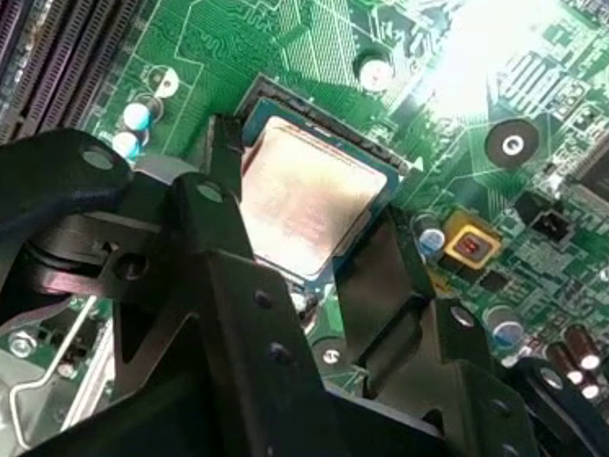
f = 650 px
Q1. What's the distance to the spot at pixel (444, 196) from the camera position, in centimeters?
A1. 16.1 cm from the camera.

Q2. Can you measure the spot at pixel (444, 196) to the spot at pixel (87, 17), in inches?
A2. That's roughly 3.6 in.

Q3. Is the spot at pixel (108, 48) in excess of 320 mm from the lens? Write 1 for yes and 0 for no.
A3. 0

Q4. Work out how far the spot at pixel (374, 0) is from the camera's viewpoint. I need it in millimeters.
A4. The camera is 137 mm from the spot at pixel (374, 0).

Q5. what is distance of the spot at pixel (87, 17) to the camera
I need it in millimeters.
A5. The spot at pixel (87, 17) sits about 134 mm away.

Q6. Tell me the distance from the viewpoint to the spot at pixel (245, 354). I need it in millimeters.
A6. 76 mm.

